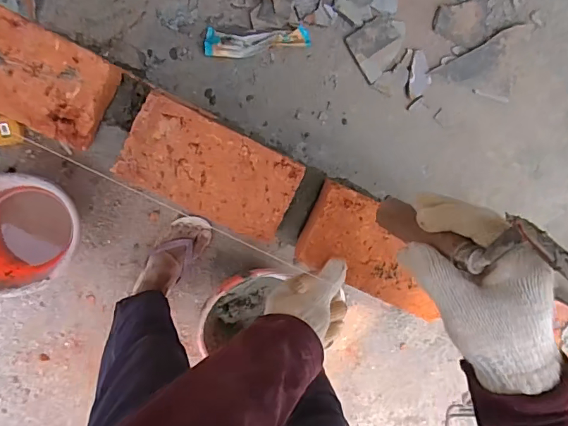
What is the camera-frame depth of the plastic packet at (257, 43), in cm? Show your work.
Opposite edges: (203, 43), (310, 40)
Physical span across the line of sight ≈ 24.0 cm
Span in the image = √((310 − 203)² + (43 − 40)²) = 107 px
Focal length ≈ 440 px
Depth = focal length × physical span ÷ span in the image = 440 × 24.0 ÷ 107 = 98.7 cm
